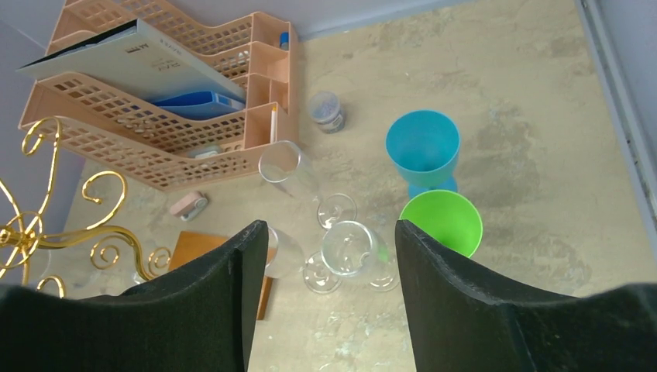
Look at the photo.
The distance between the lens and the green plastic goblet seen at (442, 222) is 37.0 cm.
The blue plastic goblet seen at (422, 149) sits 42.5 cm from the camera.
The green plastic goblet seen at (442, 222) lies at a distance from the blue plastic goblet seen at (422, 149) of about 10.4 cm.
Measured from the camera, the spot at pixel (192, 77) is 52.8 cm away.
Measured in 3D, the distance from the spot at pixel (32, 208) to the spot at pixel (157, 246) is 34.8 cm.
